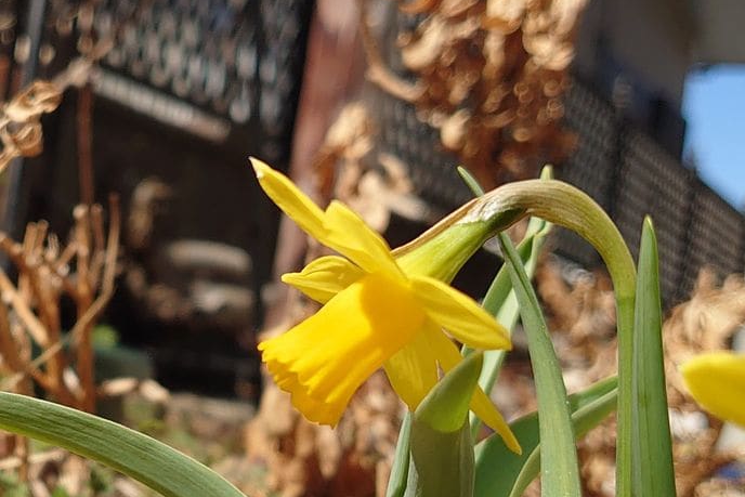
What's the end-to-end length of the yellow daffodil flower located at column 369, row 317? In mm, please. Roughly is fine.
73 mm

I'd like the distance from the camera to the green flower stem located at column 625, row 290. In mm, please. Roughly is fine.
319 mm

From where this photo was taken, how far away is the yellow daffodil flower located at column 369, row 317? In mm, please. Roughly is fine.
297 mm

